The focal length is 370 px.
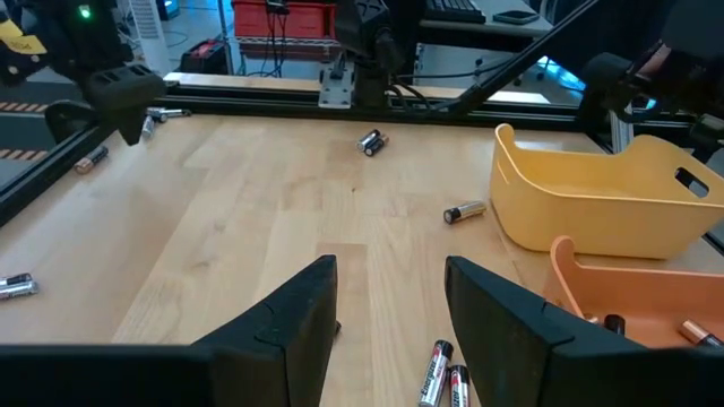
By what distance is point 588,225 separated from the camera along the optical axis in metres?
0.330

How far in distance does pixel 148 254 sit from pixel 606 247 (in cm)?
43.1

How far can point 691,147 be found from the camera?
2.010 ft

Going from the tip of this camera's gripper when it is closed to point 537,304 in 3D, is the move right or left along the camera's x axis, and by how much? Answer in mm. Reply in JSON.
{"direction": "right", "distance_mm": 25}

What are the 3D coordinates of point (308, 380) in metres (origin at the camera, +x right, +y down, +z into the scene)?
(-0.011, 0.034, 0.071)

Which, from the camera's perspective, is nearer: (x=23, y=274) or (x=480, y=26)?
(x=23, y=274)

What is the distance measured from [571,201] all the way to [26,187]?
0.533 m

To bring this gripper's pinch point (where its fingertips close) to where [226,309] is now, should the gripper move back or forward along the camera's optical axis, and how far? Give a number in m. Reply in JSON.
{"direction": "forward", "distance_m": 0.182}

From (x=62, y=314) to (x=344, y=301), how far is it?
8.49 inches

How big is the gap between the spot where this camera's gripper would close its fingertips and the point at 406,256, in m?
0.246

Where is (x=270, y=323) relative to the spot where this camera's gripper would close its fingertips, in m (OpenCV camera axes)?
(-0.027, 0.001, -0.046)

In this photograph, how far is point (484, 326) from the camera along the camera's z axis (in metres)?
0.081

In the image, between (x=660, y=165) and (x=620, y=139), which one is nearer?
(x=660, y=165)

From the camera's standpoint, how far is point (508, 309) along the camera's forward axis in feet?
0.233

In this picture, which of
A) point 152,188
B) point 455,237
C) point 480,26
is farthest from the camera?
point 480,26

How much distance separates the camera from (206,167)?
453mm

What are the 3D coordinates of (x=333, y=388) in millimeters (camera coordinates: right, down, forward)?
(-22, 122, 246)

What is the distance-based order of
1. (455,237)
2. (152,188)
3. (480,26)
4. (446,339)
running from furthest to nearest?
(480,26) → (152,188) → (455,237) → (446,339)

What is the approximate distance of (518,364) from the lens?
68mm

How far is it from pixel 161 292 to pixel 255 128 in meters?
0.310

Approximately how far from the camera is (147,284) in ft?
1.003

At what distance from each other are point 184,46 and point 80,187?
3.351 metres

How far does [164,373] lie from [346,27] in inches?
21.33

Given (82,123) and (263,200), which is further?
(82,123)

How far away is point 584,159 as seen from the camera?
0.442 meters

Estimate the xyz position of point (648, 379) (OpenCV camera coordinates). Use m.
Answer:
(0.032, 0.019, 0.041)

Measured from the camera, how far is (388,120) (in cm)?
58.6
